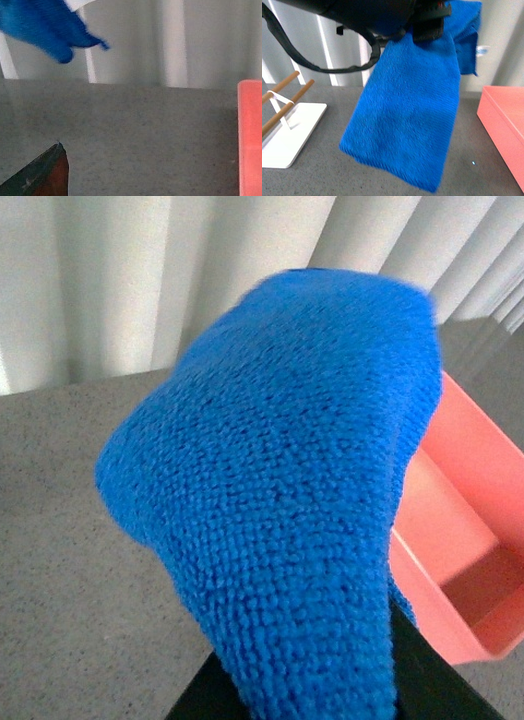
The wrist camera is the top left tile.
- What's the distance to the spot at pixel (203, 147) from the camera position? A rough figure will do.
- Roughly 54 centimeters.
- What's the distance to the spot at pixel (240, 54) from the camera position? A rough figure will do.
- Roughly 65 centimeters.
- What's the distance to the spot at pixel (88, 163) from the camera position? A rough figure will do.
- Roughly 54 centimeters.
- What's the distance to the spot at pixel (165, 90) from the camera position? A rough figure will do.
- Roughly 67 centimeters.
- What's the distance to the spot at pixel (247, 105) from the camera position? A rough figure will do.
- Roughly 50 centimeters.
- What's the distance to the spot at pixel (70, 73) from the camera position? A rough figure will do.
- Roughly 75 centimeters.
